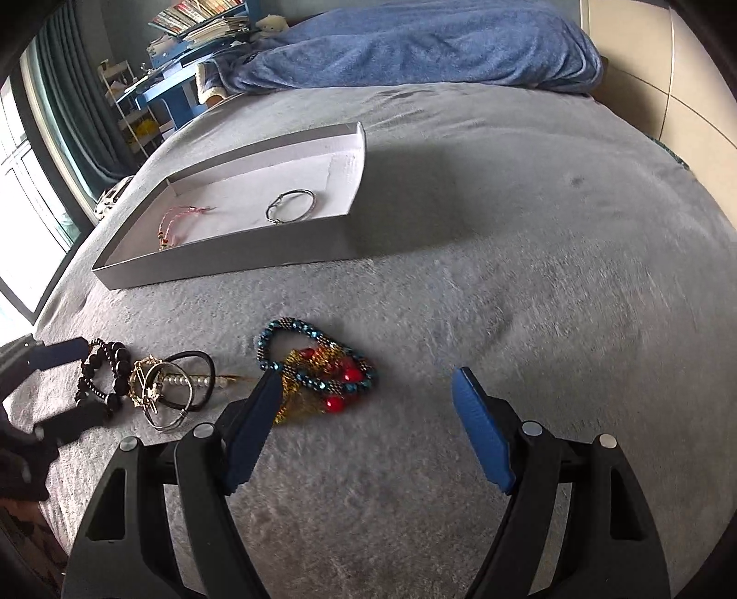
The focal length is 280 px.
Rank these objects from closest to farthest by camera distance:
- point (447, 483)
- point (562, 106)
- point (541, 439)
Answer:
point (541, 439) < point (447, 483) < point (562, 106)

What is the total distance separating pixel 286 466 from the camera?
0.12 meters

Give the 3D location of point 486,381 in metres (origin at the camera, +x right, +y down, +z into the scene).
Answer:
(0.060, 0.039, 0.128)

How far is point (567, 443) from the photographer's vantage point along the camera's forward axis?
2.52 inches

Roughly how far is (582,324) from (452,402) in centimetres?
9.7

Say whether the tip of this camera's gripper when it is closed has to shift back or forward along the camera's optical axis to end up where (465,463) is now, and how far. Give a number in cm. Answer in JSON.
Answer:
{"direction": "back", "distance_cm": 2.3}

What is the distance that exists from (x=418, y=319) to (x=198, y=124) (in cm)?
80.8

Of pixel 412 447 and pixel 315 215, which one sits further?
pixel 315 215

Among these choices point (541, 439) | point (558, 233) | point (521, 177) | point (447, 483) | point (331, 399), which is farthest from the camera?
point (521, 177)

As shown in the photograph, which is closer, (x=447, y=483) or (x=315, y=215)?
(x=447, y=483)

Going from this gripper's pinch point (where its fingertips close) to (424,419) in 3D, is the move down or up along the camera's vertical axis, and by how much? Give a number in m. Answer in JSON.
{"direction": "down", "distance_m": 0.018}

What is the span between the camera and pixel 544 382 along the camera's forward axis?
121mm

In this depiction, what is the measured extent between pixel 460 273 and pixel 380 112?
0.38 metres

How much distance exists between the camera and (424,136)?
31.9 cm

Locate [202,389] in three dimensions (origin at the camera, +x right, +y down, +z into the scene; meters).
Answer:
(-0.098, 0.052, 0.146)

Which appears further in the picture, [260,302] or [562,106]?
[562,106]

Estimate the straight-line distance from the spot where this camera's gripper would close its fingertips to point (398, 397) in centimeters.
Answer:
1.8

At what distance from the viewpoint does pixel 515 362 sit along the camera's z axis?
5.15 inches

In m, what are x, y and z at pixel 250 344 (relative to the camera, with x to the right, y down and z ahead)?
(-0.070, 0.026, 0.162)

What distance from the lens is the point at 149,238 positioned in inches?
10.68

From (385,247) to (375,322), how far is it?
0.06m

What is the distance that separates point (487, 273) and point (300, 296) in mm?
121

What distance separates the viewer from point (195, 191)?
321 mm

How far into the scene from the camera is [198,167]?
0.30 m

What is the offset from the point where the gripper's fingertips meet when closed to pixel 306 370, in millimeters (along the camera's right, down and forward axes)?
(-31, -2, 11)

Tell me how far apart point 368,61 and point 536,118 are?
0.57 meters

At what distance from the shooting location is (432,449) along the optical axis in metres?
0.11
